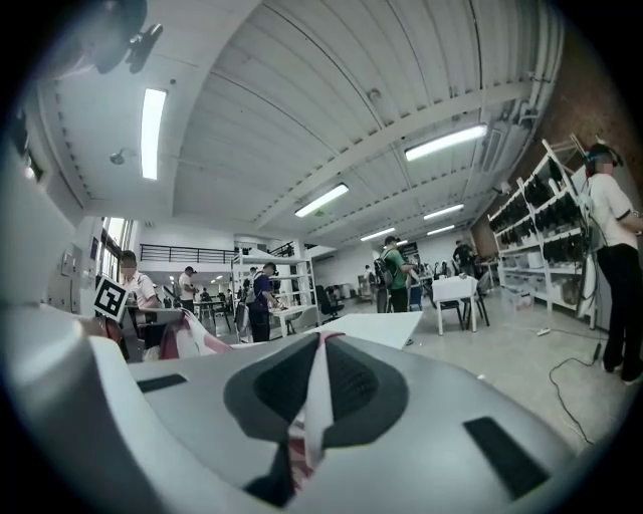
Camera distance of the spot at pixel (435, 322)?
The range from the camera to the spot at pixel (435, 322) is 2.42 meters.
Check whether the distance from the camera to the spot at pixel (328, 189) exceeds 4 meters. Yes or no?
No.
If I'm looking through this camera, how far away is the spot at pixel (444, 181)?
By my estimate, the spot at pixel (444, 181) is 2.75 meters from the camera.
